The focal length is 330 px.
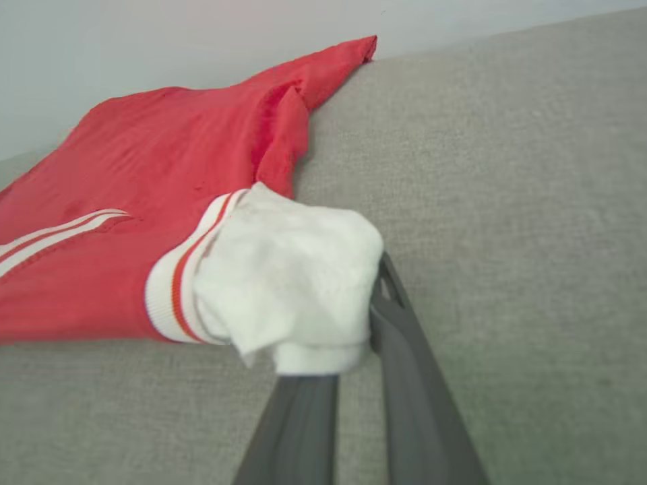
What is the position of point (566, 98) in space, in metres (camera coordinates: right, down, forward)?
(0.141, -0.084, 0.174)

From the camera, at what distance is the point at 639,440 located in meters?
0.09

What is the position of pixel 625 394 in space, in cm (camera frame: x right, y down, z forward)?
(9.9, 5.0, 9.5)

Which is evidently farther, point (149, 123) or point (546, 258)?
point (149, 123)

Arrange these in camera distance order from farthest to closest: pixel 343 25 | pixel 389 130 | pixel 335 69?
pixel 343 25 → pixel 335 69 → pixel 389 130

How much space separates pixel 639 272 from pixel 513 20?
1.272 feet

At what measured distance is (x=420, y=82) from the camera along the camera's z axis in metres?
0.23

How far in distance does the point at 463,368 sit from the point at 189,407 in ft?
0.36

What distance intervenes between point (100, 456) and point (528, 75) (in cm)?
30.5

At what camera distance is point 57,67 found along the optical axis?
0.49m

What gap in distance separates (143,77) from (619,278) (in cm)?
58.5

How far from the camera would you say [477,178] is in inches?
6.27

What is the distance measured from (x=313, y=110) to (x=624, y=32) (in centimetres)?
22.5

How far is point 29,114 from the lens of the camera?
568 millimetres

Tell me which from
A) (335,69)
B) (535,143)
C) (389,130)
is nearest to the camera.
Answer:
(535,143)

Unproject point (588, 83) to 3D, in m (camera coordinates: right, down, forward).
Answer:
(0.157, -0.096, 0.176)

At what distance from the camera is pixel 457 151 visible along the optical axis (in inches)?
6.83

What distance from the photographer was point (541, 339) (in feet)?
0.37

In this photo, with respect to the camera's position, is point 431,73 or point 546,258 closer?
point 546,258

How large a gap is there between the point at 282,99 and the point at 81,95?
463 millimetres

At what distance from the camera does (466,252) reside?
5.47 inches

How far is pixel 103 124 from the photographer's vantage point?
13.05 inches

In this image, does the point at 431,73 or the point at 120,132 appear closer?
the point at 431,73
